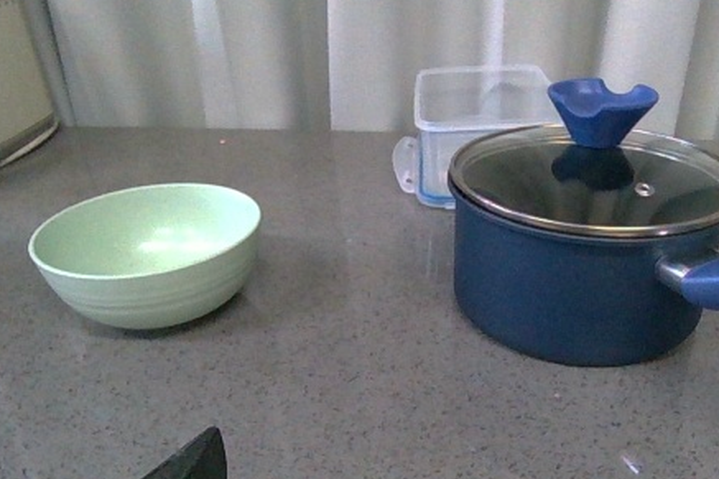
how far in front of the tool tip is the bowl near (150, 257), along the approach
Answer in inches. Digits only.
13.4
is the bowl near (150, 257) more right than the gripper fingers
No.
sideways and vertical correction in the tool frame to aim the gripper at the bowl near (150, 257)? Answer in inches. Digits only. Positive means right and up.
(-8.2, -5.4)
